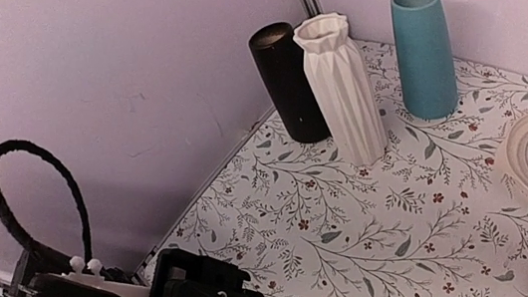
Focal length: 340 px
To keep the ribbed white vase near 334,63 from colliding with the teal vase near 422,41, which sideways direction in the image should it not be moved, left or right?
[A] right
[B] left

A

Once the photo is flipped top to bottom, which side of the frame holds the teal vase near 422,41, right or left?
[A] right
[B] left

A

